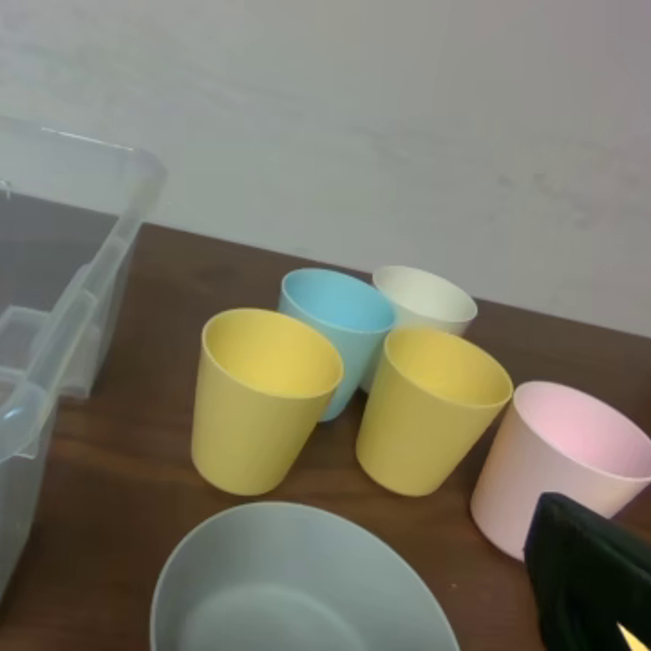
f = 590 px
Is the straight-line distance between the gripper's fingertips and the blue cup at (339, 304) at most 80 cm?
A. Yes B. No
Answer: A.
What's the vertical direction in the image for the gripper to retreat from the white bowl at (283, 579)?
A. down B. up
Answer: B.
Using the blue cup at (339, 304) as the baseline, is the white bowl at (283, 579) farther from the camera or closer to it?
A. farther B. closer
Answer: B.
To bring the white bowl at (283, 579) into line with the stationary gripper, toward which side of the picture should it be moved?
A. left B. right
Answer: A.
